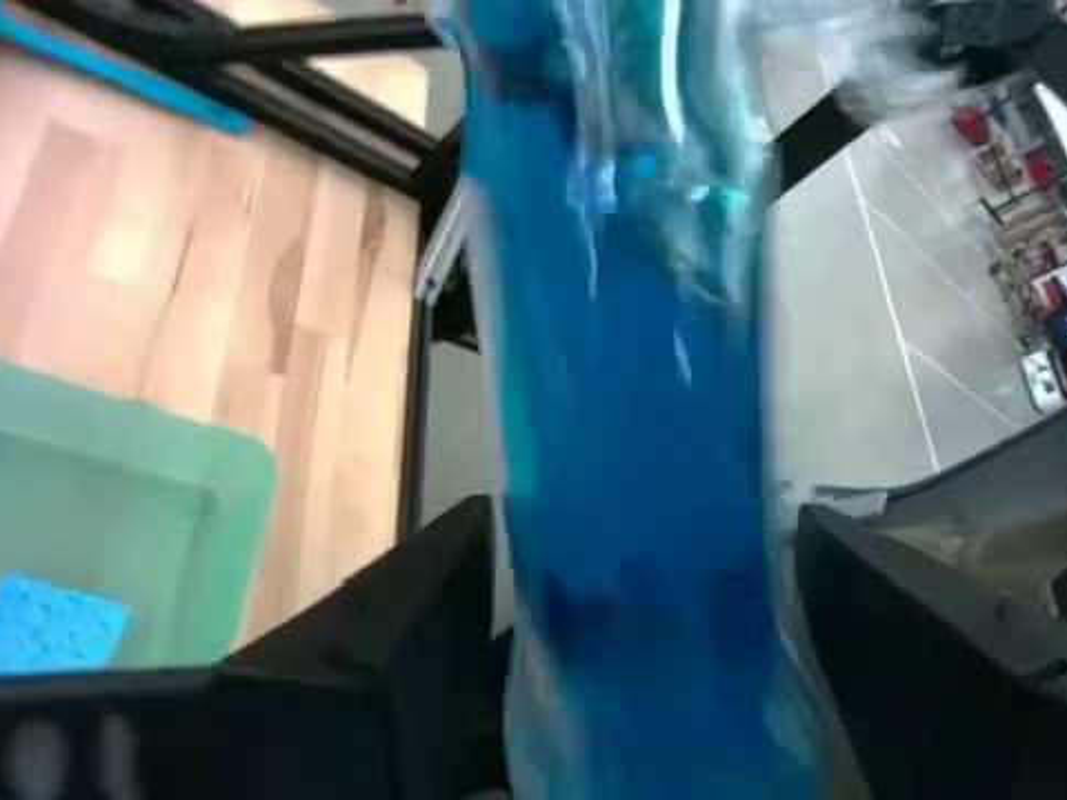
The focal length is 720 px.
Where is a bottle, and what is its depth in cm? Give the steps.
Location: (630, 378)
Opposite edges: (500, 412), (763, 386)
Apparent size = sqrt((763 - 500)**2 + (412 - 386)**2) = 264 px
True size ~ 3.3 cm
Distance from the camera = focal length * true size / apparent size = 720 * 3.3 / 264 = 9.0 cm
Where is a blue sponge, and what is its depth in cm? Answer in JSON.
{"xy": [30, 630], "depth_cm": 35.9}
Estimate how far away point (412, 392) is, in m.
0.594
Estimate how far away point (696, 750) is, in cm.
9.3
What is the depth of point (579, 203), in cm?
8.4
